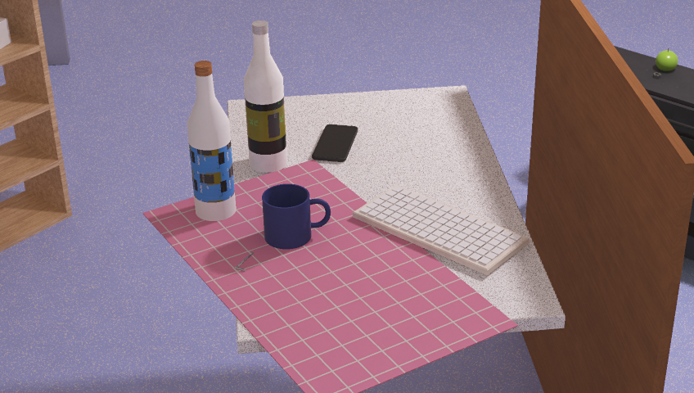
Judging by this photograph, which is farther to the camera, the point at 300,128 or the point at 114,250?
the point at 114,250

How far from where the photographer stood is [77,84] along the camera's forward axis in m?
4.341

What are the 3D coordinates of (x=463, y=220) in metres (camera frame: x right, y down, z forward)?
(0.212, 0.044, 2.176)

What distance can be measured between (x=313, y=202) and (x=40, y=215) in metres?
1.642

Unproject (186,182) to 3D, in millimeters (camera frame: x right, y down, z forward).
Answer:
(-499, -42, 3723)

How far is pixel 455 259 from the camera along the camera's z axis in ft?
6.850

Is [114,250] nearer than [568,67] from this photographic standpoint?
No

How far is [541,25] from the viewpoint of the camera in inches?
103.64

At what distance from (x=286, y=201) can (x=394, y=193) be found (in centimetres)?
21.4

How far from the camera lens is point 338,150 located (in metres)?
2.429

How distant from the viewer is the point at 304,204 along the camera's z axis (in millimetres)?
2109

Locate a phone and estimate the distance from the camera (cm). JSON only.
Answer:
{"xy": [335, 142], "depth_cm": 245.6}

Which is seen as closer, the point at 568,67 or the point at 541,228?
the point at 568,67

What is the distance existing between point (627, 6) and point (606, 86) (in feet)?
9.288

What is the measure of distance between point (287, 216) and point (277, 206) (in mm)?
84

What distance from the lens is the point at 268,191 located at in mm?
2149

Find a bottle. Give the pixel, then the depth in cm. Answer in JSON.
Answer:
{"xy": [264, 106], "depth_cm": 229.8}

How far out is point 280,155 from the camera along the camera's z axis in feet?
7.763

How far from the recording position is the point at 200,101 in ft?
6.955
